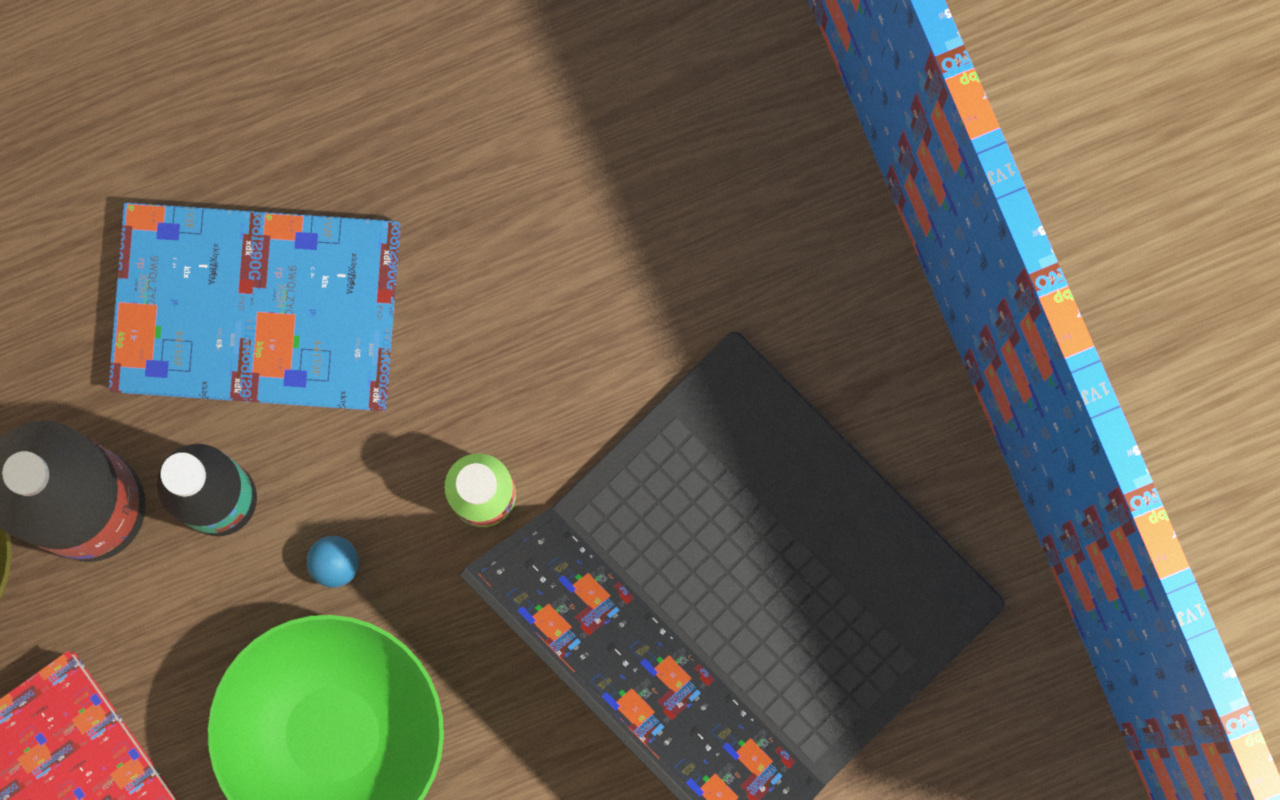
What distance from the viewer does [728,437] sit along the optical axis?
10.042ft

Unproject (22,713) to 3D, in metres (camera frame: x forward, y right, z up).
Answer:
(3.024, -0.471, -0.239)

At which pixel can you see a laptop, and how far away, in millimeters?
(737,589), 3048 millimeters

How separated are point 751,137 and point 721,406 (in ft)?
0.70

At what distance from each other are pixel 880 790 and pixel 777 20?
0.60m

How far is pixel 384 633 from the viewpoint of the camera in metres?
3.00

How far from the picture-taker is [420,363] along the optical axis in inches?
121.27

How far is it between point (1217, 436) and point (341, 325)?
124.3 centimetres

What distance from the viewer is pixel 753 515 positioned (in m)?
3.05

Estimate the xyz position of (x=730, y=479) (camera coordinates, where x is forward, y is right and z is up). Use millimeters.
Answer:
(3056, 70, -61)

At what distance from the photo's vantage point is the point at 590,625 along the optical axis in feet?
9.70

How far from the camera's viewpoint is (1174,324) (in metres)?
4.01

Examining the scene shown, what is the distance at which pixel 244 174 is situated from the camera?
3.10m

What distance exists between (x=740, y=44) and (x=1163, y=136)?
1032mm

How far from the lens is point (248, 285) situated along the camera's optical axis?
10.067 ft
